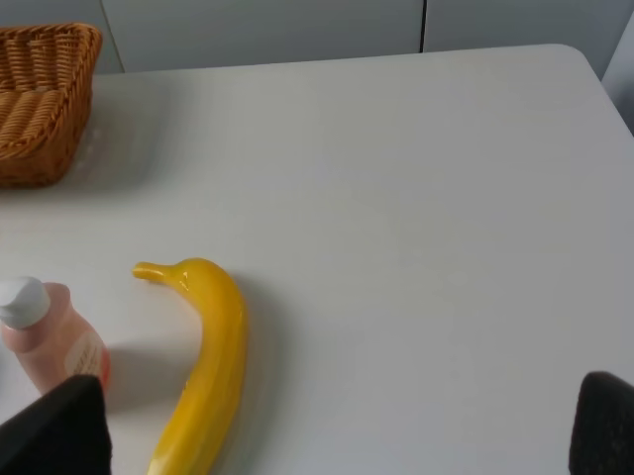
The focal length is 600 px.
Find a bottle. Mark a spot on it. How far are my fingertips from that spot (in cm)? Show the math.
Where the fingertips would meet: pixel (331, 388), depth ~ 12.0 cm
Bottle: pixel (55, 345), depth ~ 35.0 cm
Forward = object depth - fingertip depth = 35.0 - 12.0 = 23.0 cm
Right of the fingertips ~ -15.4 cm
Down from the fingertips ~ 3.2 cm
Distance = sqrt(forward**2 + right**2 + down**2) = sqrt(23.0**2 + (-15.4)**2 + 3.2**2) = 27.9 cm
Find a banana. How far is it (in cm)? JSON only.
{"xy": [192, 437], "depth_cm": 35.1}
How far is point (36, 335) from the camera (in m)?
0.337
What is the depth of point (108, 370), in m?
0.415
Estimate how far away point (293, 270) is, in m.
0.469
